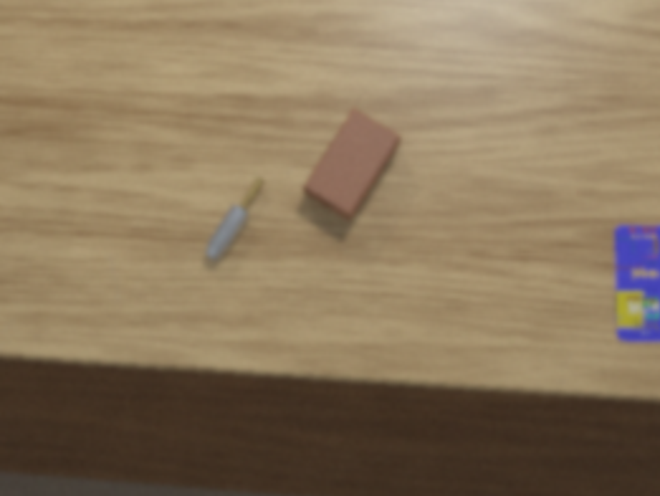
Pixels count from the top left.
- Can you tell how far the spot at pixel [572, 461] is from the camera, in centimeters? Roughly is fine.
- 100 centimeters.
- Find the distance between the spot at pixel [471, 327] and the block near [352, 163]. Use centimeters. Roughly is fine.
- 10 centimeters.
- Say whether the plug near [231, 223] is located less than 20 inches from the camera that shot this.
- Yes.
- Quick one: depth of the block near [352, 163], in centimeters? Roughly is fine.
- 40 centimeters.
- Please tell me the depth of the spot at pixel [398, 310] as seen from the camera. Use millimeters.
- 409 millimeters.
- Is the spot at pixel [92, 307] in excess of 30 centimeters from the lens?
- Yes.
